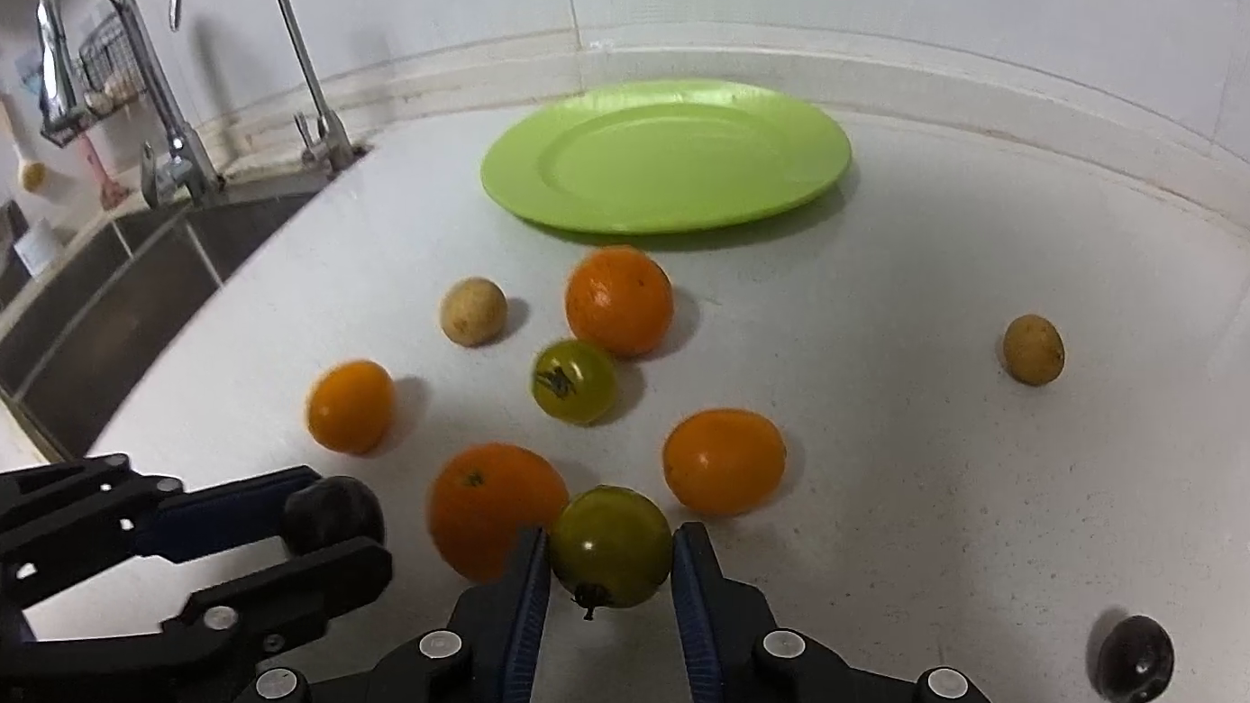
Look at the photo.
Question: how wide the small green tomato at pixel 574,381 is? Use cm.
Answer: 3.0 cm.

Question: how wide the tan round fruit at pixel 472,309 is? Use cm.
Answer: 2.8 cm.

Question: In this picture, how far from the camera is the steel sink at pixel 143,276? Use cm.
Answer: 41.9 cm.

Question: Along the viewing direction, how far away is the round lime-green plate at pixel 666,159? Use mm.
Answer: 312 mm.

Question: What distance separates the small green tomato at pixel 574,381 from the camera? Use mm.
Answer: 177 mm.

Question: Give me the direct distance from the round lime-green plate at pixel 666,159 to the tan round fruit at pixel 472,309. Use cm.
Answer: 17.0 cm.

